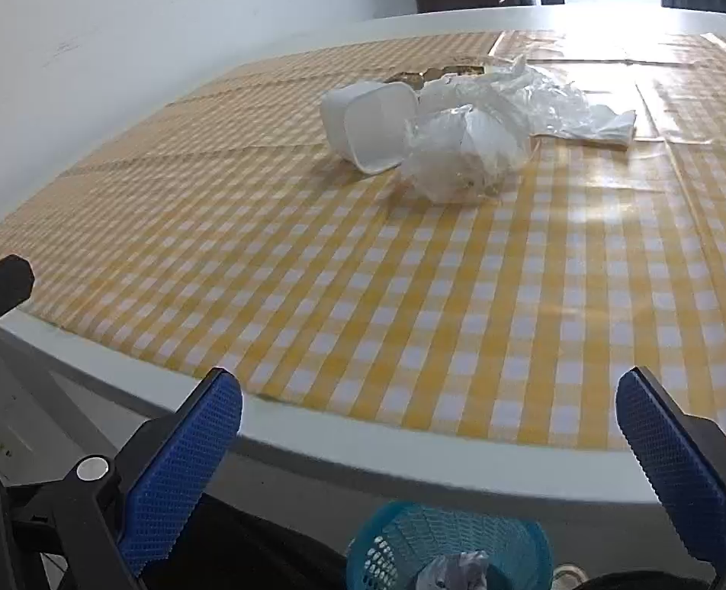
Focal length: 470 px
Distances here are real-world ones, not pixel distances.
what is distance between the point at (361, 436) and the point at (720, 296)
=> about 0.171 meters
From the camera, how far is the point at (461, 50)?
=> about 0.627 meters
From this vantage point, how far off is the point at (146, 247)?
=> about 0.334 meters
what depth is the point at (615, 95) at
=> about 0.384 meters
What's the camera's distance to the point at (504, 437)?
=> about 0.156 meters
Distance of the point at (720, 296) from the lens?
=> about 0.170 meters
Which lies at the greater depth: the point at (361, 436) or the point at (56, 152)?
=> the point at (56, 152)
